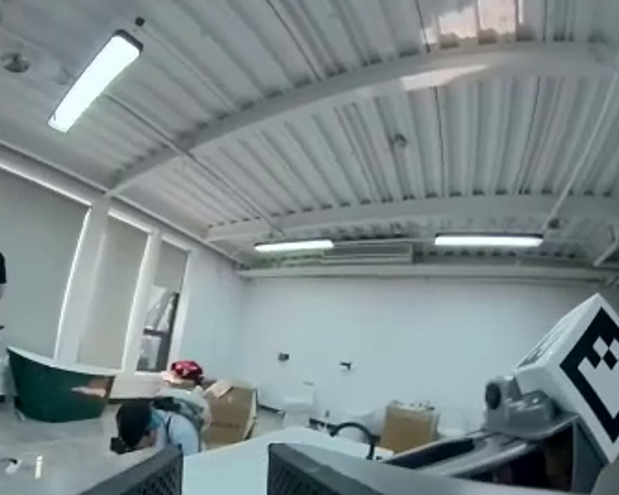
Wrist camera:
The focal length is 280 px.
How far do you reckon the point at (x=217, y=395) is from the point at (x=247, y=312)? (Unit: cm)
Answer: Around 270.3 cm.
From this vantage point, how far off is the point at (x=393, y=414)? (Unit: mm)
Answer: Maybe 3283 mm.
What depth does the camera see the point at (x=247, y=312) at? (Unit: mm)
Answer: That's 5317 mm.
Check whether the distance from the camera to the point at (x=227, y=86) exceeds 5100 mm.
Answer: no
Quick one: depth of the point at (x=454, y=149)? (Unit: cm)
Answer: It's roughly 254.5 cm from the lens.
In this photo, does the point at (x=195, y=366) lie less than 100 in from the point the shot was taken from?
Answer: no
